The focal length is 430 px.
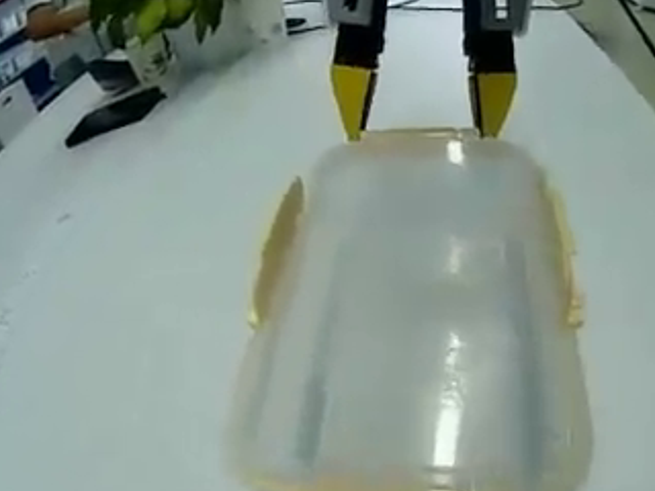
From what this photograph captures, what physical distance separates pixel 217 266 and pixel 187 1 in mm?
430

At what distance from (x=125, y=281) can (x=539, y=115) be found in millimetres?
373

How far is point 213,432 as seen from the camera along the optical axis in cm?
20.1

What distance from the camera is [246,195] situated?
0.34 meters

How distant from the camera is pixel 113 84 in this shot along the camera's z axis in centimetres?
69.2

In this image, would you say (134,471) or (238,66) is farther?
(238,66)

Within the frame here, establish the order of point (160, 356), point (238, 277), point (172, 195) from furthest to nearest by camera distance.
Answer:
point (172, 195) → point (238, 277) → point (160, 356)

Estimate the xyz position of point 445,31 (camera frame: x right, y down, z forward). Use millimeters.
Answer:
(152, -312, 552)

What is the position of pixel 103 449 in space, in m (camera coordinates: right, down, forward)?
(-0.136, 0.109, 0.207)

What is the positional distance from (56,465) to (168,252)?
17.3cm

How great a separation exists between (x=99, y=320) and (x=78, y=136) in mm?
448

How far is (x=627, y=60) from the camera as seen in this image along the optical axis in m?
2.27

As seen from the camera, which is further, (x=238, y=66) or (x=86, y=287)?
(x=238, y=66)

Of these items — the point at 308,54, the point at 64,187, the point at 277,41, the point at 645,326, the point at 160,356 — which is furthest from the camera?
the point at 277,41

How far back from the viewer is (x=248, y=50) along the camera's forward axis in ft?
2.06

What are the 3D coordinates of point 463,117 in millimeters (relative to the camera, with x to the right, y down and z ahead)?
(116, -117, 362)

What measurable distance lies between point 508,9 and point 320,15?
0.65 meters

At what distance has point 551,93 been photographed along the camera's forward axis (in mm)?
378

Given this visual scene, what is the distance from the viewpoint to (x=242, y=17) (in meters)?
0.58

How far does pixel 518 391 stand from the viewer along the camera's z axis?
177 millimetres

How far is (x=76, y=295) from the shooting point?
0.31 metres

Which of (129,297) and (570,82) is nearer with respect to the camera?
(129,297)

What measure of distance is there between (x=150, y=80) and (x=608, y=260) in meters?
0.71
